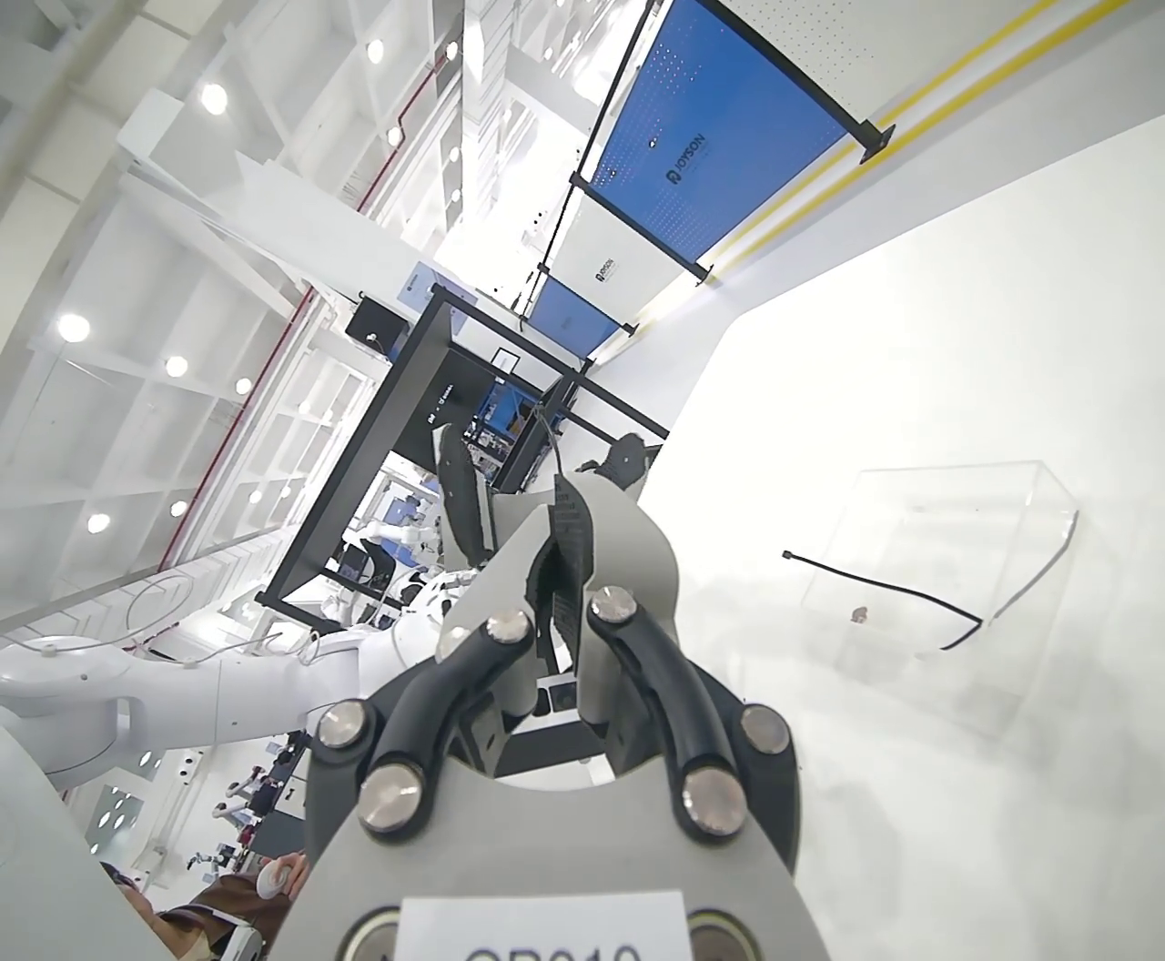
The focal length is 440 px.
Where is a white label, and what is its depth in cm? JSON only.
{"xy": [601, 925], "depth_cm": 4.5}
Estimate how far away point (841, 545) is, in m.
0.306
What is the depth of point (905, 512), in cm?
27.4
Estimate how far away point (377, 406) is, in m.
0.841
